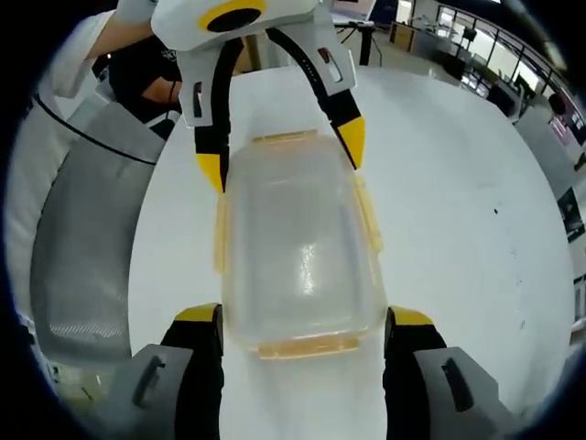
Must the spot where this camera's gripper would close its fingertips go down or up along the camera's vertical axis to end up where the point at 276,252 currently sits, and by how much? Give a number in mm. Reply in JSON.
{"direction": "up", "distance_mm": 29}

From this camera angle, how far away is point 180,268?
0.647 feet

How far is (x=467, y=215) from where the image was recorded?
199 mm

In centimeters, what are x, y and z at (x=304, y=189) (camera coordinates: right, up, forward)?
(0.5, 3.6, 19.8)

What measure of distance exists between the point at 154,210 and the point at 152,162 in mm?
129

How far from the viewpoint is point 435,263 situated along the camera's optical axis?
179 mm

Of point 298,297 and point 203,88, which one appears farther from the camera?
point 298,297

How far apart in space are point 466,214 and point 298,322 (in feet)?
0.852

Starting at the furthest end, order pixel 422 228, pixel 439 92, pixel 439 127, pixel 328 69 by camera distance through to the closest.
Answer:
pixel 439 92 > pixel 439 127 > pixel 422 228 > pixel 328 69

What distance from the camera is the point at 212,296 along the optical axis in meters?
0.183

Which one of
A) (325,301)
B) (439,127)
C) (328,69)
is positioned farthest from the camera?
(439,127)

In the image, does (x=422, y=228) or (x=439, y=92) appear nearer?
(x=422, y=228)

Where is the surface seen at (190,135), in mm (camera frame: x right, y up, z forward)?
(-208, 169, 300)

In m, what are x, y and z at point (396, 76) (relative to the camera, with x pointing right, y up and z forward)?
(0.271, 0.412, 0.375)

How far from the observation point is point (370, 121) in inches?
10.95

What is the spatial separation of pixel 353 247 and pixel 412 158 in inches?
7.17

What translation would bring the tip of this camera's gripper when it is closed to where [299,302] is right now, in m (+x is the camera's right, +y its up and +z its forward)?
(-0.011, -0.011, 0.027)

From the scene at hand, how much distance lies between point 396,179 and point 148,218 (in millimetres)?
361

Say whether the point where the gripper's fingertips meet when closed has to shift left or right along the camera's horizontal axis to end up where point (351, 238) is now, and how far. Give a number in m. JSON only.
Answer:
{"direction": "right", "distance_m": 0.035}

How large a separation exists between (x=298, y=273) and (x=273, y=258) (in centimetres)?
2.8

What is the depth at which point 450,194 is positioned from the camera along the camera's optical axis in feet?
0.701

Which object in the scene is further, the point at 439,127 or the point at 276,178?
the point at 439,127

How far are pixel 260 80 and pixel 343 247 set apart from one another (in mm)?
446

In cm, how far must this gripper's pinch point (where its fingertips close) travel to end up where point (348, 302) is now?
3.6

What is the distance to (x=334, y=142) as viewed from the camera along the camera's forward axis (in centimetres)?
19.8

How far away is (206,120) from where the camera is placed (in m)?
0.113

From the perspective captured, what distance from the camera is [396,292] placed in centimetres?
17.2
